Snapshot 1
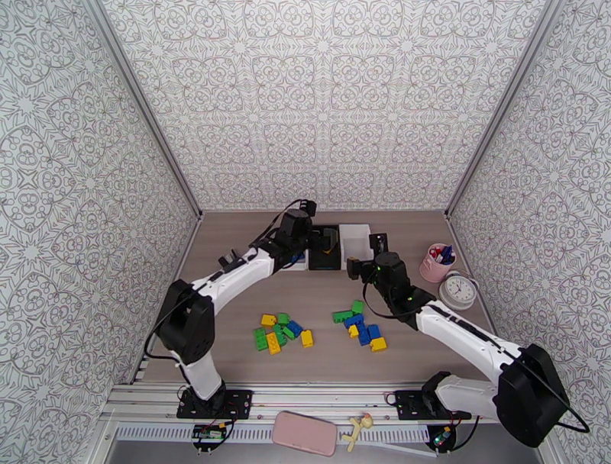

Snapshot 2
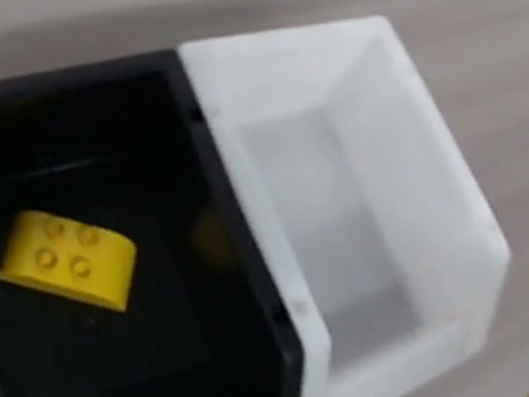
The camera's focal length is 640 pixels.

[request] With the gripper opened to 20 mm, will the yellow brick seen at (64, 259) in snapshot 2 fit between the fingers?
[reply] no
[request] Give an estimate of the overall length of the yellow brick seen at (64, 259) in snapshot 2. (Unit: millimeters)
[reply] roughly 60 mm
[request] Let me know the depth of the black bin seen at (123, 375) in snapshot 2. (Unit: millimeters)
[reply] roughly 276 mm
